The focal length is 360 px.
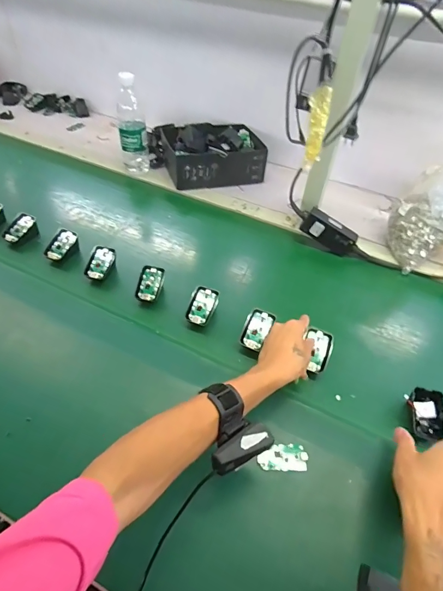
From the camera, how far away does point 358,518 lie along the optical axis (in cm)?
44.7

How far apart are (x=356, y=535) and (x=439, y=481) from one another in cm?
12.6

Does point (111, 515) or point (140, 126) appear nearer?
point (111, 515)

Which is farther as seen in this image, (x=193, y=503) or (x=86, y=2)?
(x=86, y=2)

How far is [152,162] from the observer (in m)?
0.980

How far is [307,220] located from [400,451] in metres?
0.474

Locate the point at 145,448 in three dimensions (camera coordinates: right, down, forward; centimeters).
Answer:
(-7.0, 14.2, 33.6)

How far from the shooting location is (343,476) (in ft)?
1.526

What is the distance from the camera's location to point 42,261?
0.725 meters

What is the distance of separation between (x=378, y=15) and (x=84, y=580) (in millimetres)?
780

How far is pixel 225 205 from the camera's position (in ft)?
2.951

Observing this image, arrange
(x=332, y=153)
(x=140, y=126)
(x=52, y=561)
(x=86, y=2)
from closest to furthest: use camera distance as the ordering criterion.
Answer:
(x=52, y=561)
(x=332, y=153)
(x=140, y=126)
(x=86, y=2)

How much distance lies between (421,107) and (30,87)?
134.6 centimetres

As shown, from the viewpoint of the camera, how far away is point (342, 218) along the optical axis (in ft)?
2.867

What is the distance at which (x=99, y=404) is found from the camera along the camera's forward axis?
610 mm

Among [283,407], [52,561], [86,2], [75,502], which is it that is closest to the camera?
[52,561]

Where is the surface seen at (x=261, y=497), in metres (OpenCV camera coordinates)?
(0.053, 0.268, 0.478)

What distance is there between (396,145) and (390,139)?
27mm

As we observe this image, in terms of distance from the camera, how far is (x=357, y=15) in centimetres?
54.9

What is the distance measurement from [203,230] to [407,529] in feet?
2.944

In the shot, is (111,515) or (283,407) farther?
(283,407)

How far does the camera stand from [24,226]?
737 millimetres

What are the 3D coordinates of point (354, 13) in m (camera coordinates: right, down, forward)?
(0.202, -0.429, 0.548)
